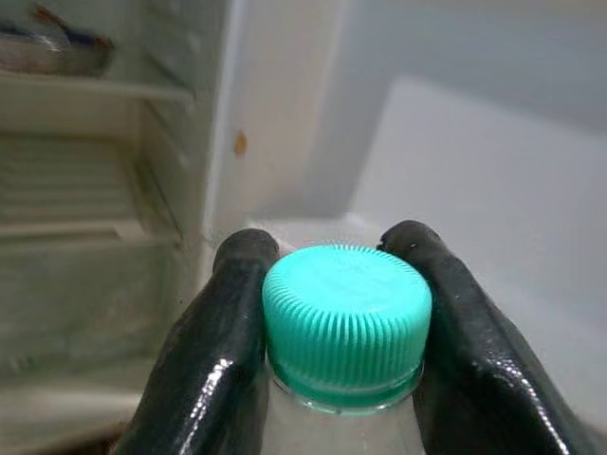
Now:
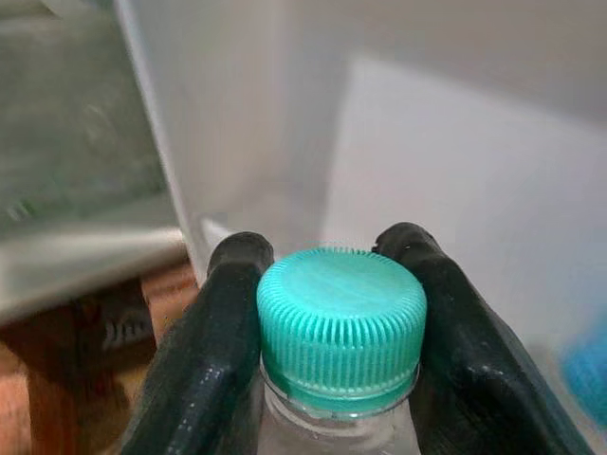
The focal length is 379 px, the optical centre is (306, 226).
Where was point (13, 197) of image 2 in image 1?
[23, 351]
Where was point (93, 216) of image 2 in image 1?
[86, 373]
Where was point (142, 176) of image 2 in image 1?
[137, 340]
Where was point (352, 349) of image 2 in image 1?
moved
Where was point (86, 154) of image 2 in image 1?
[99, 321]
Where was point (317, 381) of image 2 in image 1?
moved
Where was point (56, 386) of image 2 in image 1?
out of view
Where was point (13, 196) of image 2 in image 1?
[24, 350]
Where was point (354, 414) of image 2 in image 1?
moved
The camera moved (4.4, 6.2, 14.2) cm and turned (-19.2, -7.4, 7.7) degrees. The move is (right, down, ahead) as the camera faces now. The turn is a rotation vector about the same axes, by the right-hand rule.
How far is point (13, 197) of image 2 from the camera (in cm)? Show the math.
In image 1: (23, 351)
Lens distortion: small
Without the rotation = (23, 351) rotated by (19.2, 7.4, -7.7) degrees = (115, 244)
Parallax in x = 115 - 13 = 102 px
Pixels from centre = 115 - 306 = -191 px
Depth = (focal length * move right - pixels from centre * move ahead) / parallax = (379 * 4.4 - (-191) * 14.2) / 102 = (1667.6 - (-2712.2)) / 102 = 4379.8 / 102 = 42.9 cm
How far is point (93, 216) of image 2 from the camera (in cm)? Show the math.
In image 1: (86, 373)
Lens distortion: small
Without the rotation = (86, 373) rotated by (19.2, 7.4, -7.7) degrees = (171, 256)
Parallax in x = 171 - 93 = 78 px
Pixels from centre = 171 - 306 = -135 px
Depth = (focal length * move right - pixels from centre * move ahead) / parallax = (379 * 4.4 - (-135) * 14.2) / 78 = (1667.6 - (-1917)) / 78 = 3584.6 / 78 = 46.0 cm
